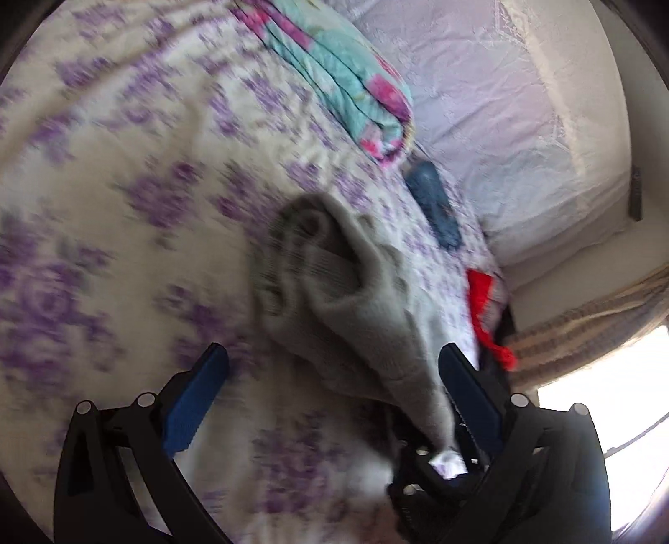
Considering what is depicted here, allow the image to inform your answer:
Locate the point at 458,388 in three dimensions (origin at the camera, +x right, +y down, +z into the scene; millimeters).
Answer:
(49, 44, 85)

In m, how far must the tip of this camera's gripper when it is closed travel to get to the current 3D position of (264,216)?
0.091

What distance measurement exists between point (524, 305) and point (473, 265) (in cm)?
53.9

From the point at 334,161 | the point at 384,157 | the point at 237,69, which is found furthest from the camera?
the point at 384,157

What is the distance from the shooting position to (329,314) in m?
0.107

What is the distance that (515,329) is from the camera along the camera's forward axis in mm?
1046

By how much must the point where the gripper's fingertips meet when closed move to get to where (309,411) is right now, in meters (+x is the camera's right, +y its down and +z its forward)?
(-0.013, 0.043, 0.002)

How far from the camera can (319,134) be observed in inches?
11.13

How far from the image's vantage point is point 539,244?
35.29 inches

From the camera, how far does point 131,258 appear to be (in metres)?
0.083

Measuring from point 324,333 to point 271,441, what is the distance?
6.2 cm

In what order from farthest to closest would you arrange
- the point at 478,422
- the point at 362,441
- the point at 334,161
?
the point at 334,161
the point at 362,441
the point at 478,422

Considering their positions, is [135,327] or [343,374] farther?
[343,374]

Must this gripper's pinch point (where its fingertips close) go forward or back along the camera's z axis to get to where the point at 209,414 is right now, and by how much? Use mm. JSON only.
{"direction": "back", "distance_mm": 43}

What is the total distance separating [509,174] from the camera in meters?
0.719

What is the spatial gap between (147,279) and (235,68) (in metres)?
0.235

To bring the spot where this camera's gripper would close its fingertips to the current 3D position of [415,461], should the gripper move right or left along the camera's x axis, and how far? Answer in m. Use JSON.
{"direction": "right", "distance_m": 0.049}

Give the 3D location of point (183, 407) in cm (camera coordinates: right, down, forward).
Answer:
(-4.8, 4.2, 6.4)

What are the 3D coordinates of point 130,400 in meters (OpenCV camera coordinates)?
(-0.074, 0.046, 0.064)

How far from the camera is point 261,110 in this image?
20.1cm

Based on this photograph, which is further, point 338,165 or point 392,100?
point 392,100

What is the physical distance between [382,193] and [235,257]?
0.958 feet

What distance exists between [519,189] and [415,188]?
0.509m

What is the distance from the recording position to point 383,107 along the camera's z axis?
0.360 metres

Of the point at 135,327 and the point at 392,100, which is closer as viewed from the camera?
the point at 135,327

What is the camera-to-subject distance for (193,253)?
11.1 cm

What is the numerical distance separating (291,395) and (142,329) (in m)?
0.083
